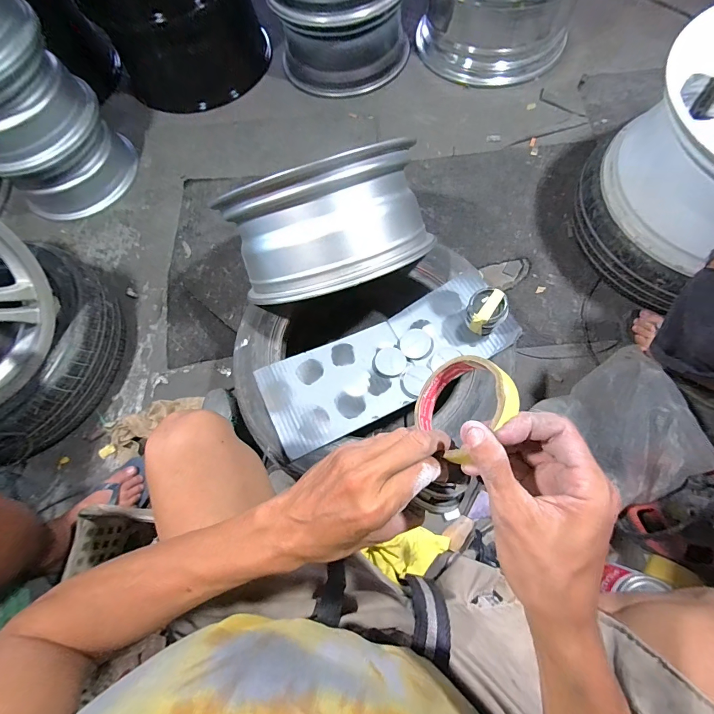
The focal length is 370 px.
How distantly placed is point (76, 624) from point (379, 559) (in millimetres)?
524

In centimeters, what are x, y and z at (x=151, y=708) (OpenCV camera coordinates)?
(-12.4, 21.3, 22.2)

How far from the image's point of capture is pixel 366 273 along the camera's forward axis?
60.6cm

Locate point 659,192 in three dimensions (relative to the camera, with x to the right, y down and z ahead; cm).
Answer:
(57.0, -31.1, 69.0)

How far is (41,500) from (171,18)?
4.455 feet

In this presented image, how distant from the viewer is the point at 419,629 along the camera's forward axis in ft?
1.244

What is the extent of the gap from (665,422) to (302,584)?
64.8 cm

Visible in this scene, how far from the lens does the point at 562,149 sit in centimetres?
100.2

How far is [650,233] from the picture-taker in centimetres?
72.8

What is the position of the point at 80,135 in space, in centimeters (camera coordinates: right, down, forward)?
(-76.0, -60.9, 100.9)

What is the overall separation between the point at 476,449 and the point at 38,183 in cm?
138.2

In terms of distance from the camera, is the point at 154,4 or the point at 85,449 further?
the point at 154,4

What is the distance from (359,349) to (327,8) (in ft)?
3.356

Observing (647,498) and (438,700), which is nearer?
(438,700)

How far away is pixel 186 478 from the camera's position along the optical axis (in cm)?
39.0

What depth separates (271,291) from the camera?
0.674 meters

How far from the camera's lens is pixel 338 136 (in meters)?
1.101

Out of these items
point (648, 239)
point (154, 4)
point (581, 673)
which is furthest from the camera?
point (154, 4)

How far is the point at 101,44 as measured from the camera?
123.6 cm

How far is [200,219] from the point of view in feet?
3.501

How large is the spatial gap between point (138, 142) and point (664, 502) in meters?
1.652

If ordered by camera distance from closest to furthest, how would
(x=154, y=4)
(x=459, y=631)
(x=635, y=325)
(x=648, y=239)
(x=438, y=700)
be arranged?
(x=438, y=700) < (x=459, y=631) < (x=648, y=239) < (x=635, y=325) < (x=154, y=4)

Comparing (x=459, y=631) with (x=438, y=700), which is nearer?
(x=438, y=700)
